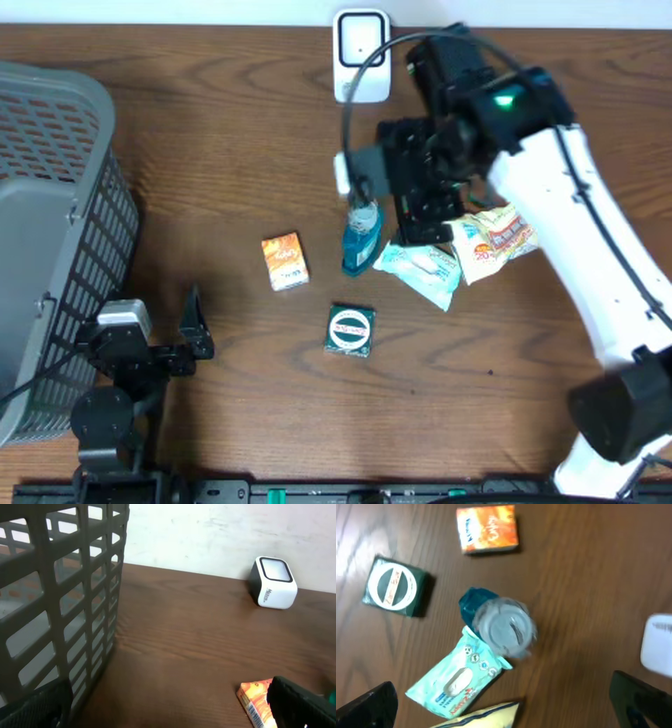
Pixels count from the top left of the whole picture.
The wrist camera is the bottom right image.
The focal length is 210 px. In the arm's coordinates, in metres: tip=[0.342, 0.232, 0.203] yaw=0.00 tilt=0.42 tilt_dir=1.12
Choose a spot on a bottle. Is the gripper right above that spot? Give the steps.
Bottle: pixel (499, 626)
Going straight down, the gripper lands at: (470, 638)
Error right in the picture: about 0.008 m
Error up in the picture: about 0.029 m
Picture right, in the arm's axes = (cos(yaw), sin(yaw)) = (cos(0.00), sin(0.00)) = (1.000, 0.000)
Picture up, in the arm's axes = (-sin(yaw), cos(yaw)) = (0.000, 1.000)
Move = error right * picture right + error up * picture up = 0.008 * (1.000, 0.000) + 0.029 * (0.000, 1.000) = (0.008, 0.029) m
Goal = tip + move = (0.342, 0.232) + (0.008, 0.029) = (0.350, 0.261) m
Distance to move = sqrt(0.008^2 + 0.029^2) = 0.030 m
Lined up (within 0.02 m)? 0.030 >= 0.02, so no
